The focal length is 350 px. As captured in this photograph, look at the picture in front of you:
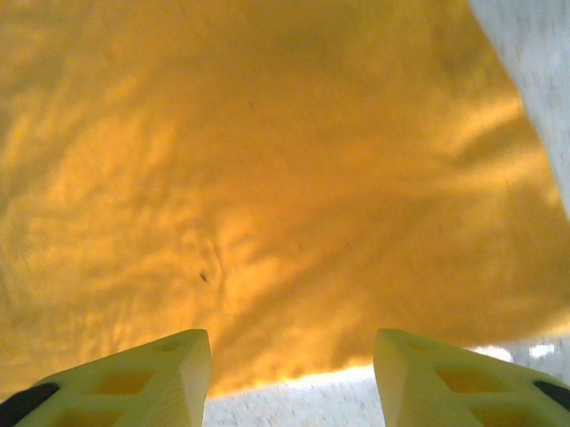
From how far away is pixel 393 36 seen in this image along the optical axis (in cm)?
20.0

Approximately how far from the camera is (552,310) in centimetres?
19.5

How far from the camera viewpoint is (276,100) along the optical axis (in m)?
0.234

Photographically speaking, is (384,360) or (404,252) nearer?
(384,360)

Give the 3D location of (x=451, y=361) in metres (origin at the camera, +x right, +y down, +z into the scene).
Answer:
(0.034, 0.030, 0.071)

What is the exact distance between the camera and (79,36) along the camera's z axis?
0.292 metres

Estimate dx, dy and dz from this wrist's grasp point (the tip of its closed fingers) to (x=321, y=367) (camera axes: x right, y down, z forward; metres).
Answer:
(0.024, 0.076, 0.162)

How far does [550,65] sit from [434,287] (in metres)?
0.136

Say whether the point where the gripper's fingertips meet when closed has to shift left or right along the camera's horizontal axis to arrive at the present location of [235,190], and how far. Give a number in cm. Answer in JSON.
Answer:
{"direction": "left", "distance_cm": 3.9}

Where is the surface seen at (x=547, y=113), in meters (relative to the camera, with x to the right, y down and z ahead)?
(0.137, -0.055, 0.181)

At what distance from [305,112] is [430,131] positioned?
78mm

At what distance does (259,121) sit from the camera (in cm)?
24.0

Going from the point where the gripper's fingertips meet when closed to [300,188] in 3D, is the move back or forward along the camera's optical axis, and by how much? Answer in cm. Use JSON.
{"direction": "forward", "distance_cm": 14.5}

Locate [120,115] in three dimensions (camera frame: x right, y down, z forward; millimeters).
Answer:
(-137, -84, 286)

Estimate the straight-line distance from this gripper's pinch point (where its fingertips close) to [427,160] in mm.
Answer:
154

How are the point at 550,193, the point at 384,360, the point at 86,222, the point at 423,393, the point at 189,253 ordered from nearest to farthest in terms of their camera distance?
1. the point at 423,393
2. the point at 384,360
3. the point at 550,193
4. the point at 189,253
5. the point at 86,222

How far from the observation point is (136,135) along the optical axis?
282mm

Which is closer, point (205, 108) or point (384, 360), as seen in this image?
point (384, 360)

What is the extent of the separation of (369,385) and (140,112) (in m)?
0.270

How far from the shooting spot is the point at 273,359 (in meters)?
0.269

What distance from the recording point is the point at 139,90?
27.5 cm

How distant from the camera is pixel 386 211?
8.62 inches

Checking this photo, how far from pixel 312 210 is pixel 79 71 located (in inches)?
9.38

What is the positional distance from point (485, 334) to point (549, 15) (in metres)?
0.177

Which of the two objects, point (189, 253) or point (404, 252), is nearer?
point (404, 252)

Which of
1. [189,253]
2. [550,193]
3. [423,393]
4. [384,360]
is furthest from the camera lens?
[189,253]

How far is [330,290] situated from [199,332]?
164 millimetres
